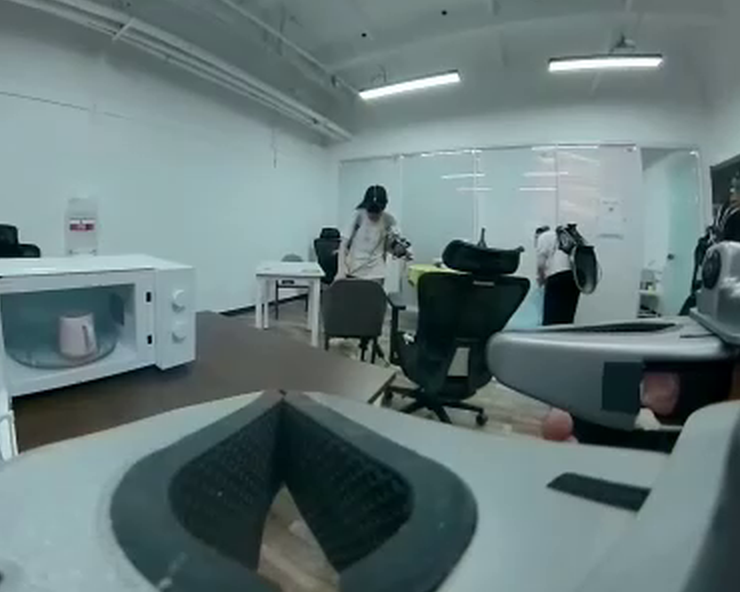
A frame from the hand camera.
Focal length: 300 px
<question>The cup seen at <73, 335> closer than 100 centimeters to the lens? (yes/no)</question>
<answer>Yes.</answer>
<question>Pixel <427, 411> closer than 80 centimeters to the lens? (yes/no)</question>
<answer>No.</answer>
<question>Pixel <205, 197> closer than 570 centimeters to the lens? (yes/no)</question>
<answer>Yes.</answer>
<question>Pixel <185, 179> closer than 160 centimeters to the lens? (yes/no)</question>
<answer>No.</answer>
